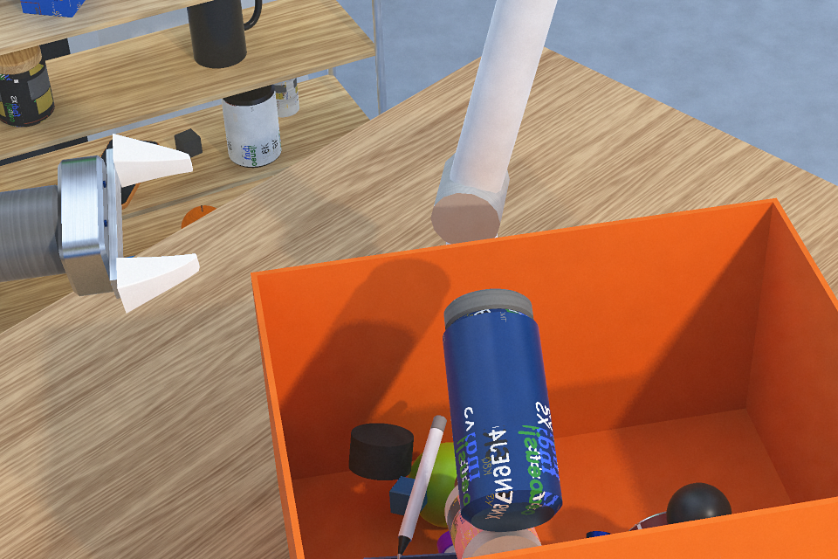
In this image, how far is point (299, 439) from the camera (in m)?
1.28

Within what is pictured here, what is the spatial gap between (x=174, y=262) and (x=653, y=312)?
0.39m

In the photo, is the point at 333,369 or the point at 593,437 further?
the point at 593,437

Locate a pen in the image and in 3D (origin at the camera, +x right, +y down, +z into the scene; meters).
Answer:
(421,483), at (0.002, 0.151, 1.190)

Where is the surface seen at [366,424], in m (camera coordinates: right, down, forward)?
(-0.041, 0.113, 1.258)

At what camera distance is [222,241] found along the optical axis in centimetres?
155.7

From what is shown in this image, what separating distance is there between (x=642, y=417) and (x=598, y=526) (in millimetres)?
120

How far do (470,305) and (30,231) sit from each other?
0.30 metres

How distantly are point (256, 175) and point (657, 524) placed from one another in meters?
1.18

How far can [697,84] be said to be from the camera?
10.372ft

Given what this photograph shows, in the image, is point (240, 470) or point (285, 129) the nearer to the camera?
point (240, 470)

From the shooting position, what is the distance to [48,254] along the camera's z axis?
1.09 m

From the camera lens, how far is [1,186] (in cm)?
222.2

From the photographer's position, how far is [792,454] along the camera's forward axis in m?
1.25

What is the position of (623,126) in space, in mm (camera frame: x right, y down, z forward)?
(214, -160, 1684)

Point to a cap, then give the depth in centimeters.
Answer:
(381, 452), 121.8 centimeters

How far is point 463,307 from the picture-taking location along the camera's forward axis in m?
1.08

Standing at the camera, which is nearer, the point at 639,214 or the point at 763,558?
the point at 763,558

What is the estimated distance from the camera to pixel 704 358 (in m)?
1.31
